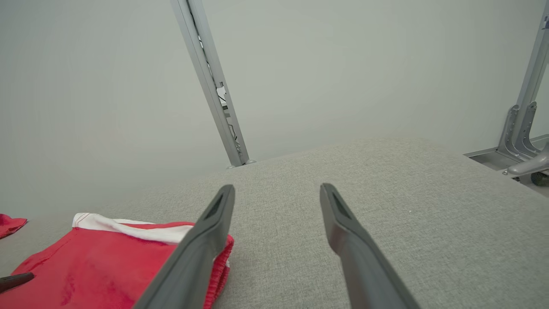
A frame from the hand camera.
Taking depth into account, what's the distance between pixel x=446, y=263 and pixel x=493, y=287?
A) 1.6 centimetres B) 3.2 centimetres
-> B)
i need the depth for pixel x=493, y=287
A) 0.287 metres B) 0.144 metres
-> B)
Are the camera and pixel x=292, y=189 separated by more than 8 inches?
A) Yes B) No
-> A)
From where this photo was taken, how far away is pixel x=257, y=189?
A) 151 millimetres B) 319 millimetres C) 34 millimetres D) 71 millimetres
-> B)
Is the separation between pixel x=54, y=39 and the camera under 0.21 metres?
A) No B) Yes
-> A)
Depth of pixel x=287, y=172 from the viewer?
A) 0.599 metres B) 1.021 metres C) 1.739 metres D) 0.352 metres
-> D)
